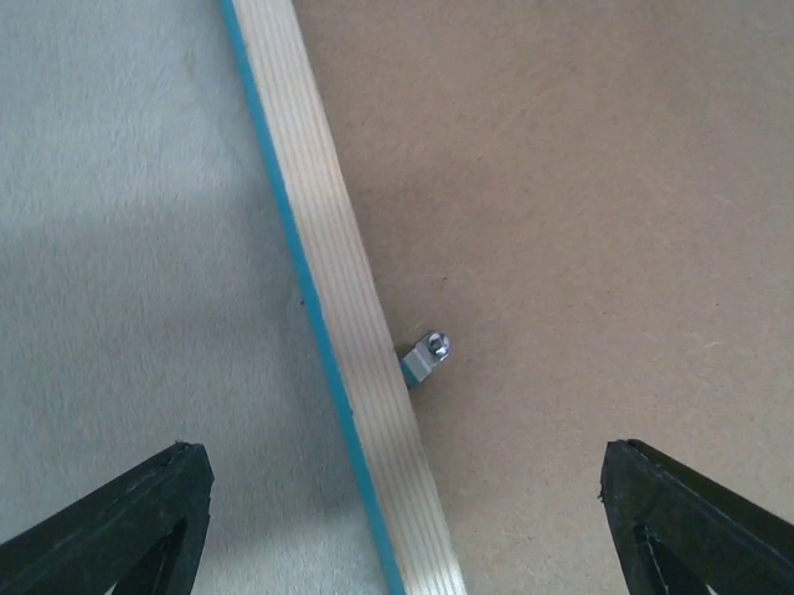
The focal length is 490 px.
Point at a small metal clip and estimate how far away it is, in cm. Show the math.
Location: (434, 347)
Edge pixels: (405, 376), (446, 336)
Apparent size = sqrt((446 - 405)^2 + (376 - 336)^2) = 57 px
True size: about 1.6 cm
Distance = focal length * true size / apparent size = 490 * 1.6 / 57 = 13.8 cm
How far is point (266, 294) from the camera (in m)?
0.129
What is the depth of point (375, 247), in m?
0.140
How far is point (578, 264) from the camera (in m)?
0.158
